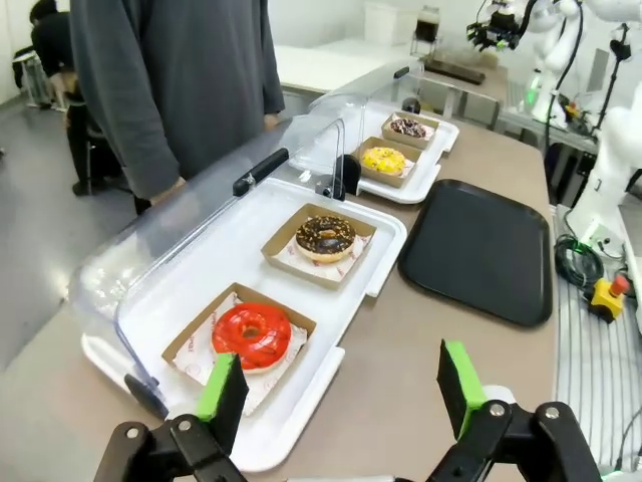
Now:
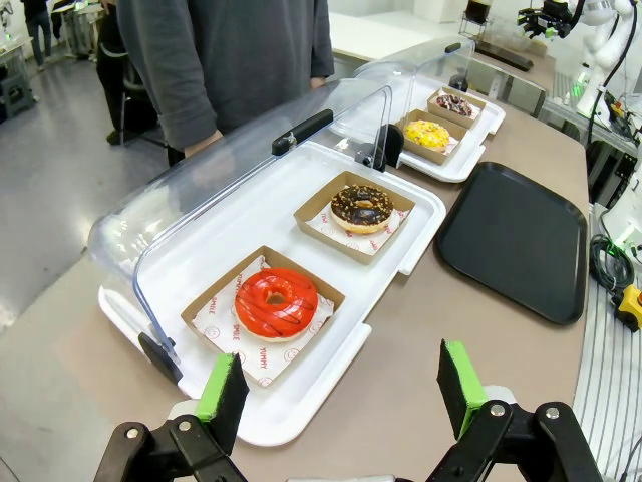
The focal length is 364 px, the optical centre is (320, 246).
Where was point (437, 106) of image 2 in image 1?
[392, 131]
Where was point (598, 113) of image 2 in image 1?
[553, 117]
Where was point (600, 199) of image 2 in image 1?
[564, 199]
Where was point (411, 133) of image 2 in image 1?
[368, 160]
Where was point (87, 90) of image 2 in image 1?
[51, 139]
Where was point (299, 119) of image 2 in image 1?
[257, 160]
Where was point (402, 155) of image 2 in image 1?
[361, 182]
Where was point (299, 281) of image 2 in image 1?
[271, 313]
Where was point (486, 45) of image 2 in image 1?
[437, 63]
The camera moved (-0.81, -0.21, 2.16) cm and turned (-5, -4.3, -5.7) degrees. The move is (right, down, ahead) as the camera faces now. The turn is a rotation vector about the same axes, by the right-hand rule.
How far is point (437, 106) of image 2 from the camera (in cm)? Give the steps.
In image 1: (392, 131)
Lens distortion: too large to triangulate
Depth by eye ≈ 80.3 cm
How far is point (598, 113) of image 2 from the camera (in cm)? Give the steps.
In image 1: (553, 117)
Lens distortion: too large to triangulate
Depth by eye ≈ 138.2 cm
